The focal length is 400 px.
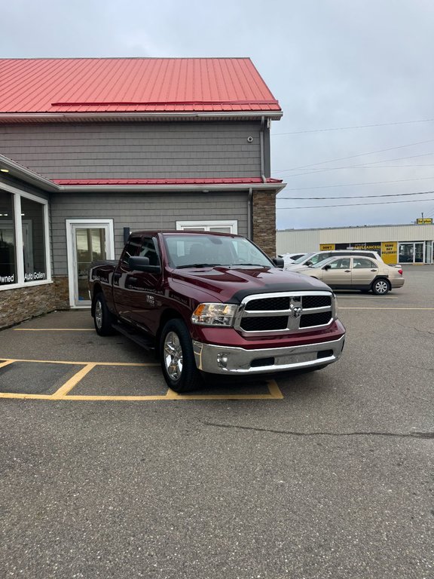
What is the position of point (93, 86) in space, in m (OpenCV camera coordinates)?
(-4.23, -6.98, 13.63)

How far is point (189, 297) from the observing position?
4160 millimetres

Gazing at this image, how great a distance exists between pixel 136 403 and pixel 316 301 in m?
2.22

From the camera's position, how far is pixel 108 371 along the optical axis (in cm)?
535

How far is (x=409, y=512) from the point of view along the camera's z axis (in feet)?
8.01

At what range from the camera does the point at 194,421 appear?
374 centimetres

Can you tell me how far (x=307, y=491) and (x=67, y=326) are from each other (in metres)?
7.07

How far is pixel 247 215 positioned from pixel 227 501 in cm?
921

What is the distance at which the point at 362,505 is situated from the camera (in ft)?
8.25

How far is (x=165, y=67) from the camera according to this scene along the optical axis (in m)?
16.1

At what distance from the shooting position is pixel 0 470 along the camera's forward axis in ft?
9.57

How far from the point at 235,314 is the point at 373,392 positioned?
1938mm

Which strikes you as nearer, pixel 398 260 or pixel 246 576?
pixel 246 576

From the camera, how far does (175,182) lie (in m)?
10.8

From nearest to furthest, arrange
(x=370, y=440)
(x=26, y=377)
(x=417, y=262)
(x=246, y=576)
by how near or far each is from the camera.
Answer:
1. (x=246, y=576)
2. (x=370, y=440)
3. (x=26, y=377)
4. (x=417, y=262)

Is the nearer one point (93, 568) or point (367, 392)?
point (93, 568)

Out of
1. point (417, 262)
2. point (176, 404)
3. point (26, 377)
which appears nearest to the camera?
point (176, 404)

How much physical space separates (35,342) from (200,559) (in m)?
5.92

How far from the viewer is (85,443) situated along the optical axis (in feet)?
10.9

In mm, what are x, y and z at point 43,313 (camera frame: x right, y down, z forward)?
(-4506, 616, 10297)

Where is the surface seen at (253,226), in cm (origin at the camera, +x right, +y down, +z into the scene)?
(101, -174, 1095)

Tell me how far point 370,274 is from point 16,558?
14.7 m
